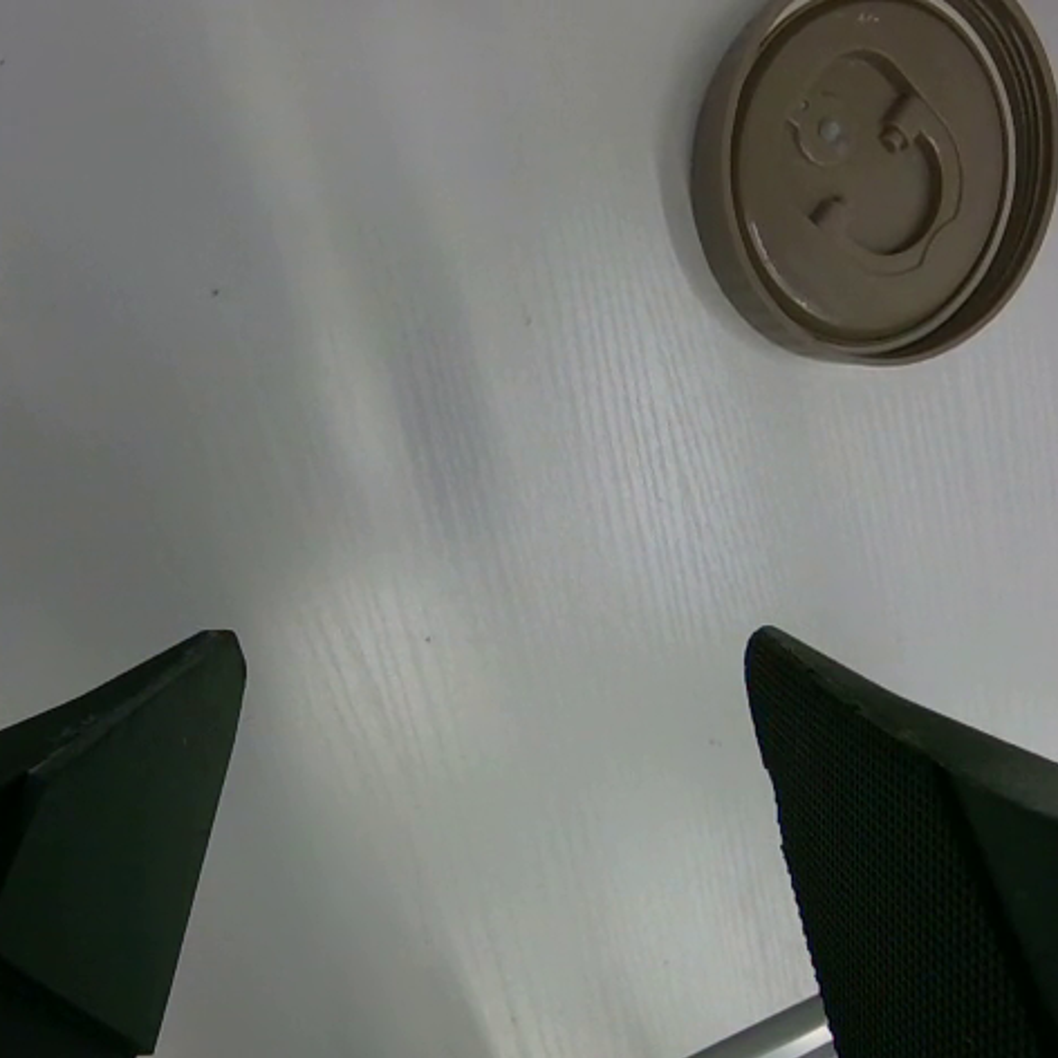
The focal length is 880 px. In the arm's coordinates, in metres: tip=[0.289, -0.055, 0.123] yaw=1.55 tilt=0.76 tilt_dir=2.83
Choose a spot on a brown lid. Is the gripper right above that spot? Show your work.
Brown lid: pixel (879, 146)
Going straight down, the gripper lands at: (395, 554)
Gap right in the image ≈ 0.150 m
Gap up in the image ≈ 0.118 m
Image right, in the arm's axes = (cos(yaw), sin(yaw)) = (cos(1.55), sin(1.55)) = (0.021, 1.000)
Image up, in the arm's axes = (-sin(yaw), cos(yaw)) = (-1.000, 0.021)
Move = gap right × image right + gap up × image up = 0.150 × (0.021, 1.000) + 0.118 × (-1.000, 0.021) = (-0.115, 0.152) m
Goal = tip + move = (0.289, -0.055) + (-0.115, 0.152) = (0.174, 0.097) m
Distance to move = √((-0.115)² + 0.152²) = 0.191 m
Lined up (within 0.02 m)? 0.191 ≥ 0.02, so no
